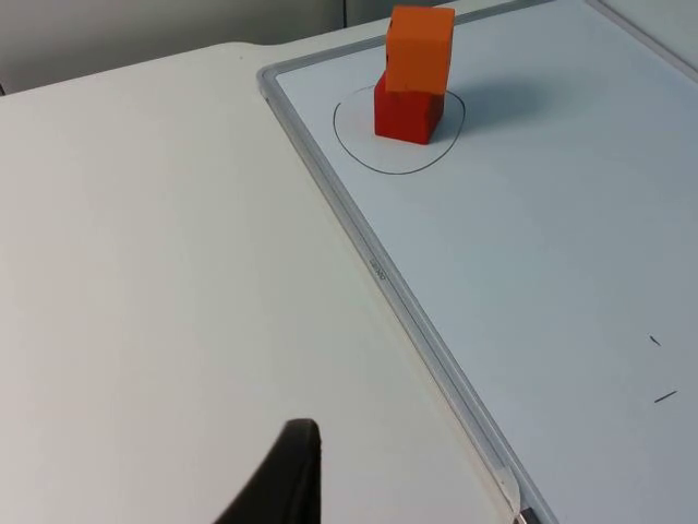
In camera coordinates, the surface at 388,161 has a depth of 59 centimeters.
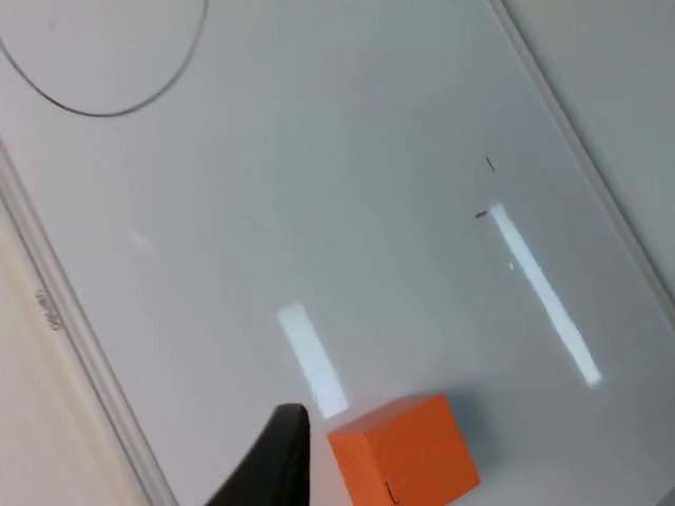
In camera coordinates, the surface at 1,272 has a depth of 32 centimeters.
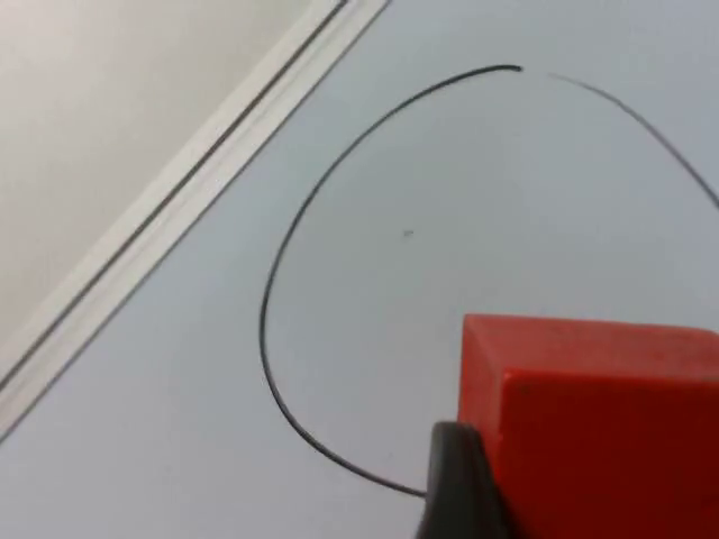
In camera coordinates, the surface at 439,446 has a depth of 11 centimeters.
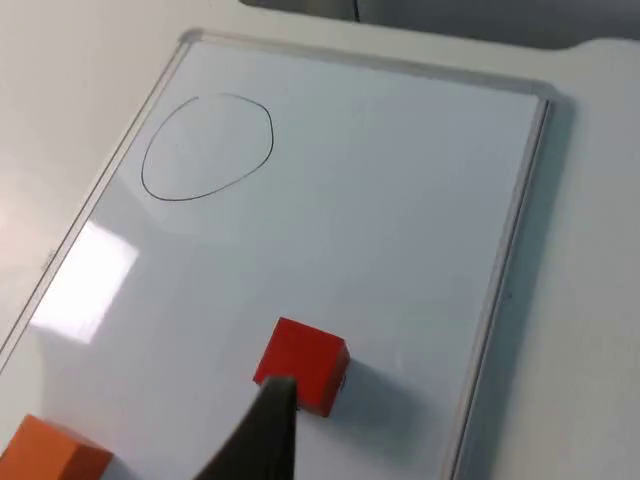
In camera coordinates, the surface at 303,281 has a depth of 50 centimeters.
